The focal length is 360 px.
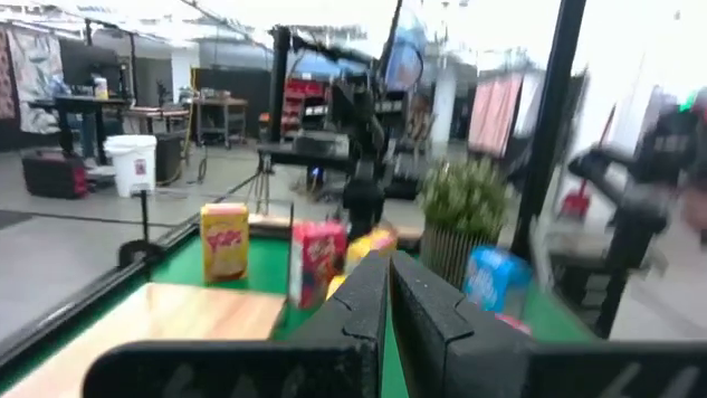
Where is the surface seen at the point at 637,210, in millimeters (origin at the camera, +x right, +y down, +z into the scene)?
(597, 25, 750)

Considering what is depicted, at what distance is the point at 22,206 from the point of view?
3.307 m

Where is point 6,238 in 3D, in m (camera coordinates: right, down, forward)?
(-2.584, 0.295, 2.672)

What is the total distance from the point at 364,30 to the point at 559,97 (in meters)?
4.528

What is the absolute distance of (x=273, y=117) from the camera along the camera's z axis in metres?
1.277

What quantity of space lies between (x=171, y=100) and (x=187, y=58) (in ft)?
1.986

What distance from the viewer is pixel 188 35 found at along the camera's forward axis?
4875mm

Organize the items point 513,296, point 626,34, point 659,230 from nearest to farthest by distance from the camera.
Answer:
point 513,296 → point 659,230 → point 626,34

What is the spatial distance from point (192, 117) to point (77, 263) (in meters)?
3.187

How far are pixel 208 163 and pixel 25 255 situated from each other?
2.824 m

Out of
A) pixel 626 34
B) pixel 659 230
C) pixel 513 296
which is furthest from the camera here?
pixel 626 34

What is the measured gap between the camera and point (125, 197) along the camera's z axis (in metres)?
3.773

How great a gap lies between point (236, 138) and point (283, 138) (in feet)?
14.470

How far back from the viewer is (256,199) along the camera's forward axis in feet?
4.835

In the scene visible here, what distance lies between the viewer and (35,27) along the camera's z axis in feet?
14.529

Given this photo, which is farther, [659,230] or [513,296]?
[659,230]

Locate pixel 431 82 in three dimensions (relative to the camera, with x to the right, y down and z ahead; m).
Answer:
(1.029, -1.536, 4.767)

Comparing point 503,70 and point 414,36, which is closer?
point 414,36

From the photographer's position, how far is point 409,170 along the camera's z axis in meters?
1.268

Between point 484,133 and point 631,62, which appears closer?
point 631,62

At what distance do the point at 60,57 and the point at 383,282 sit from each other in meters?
4.805

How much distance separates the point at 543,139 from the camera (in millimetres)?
730

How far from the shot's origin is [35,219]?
3025 millimetres
